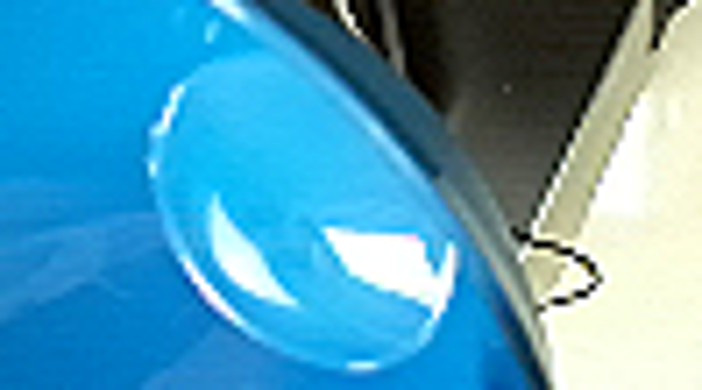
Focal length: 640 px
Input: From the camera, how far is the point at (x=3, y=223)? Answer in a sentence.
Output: The distance between the lens and the point at (x=3, y=223) is 0.181 m.
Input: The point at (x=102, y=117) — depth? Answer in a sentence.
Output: Judging by eye, the point at (x=102, y=117) is 0.182 m from the camera.
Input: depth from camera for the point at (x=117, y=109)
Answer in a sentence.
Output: From where the picture was taken, the point at (x=117, y=109) is about 0.182 m away.
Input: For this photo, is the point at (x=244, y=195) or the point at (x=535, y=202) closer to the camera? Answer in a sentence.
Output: The nearer to the camera, of the point at (x=244, y=195) and the point at (x=535, y=202), is the point at (x=244, y=195).
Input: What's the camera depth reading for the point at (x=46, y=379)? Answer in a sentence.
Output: The distance from the camera to the point at (x=46, y=379) is 0.186 m.
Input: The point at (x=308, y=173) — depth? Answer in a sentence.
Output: From where the picture was taken, the point at (x=308, y=173) is about 0.180 m away.
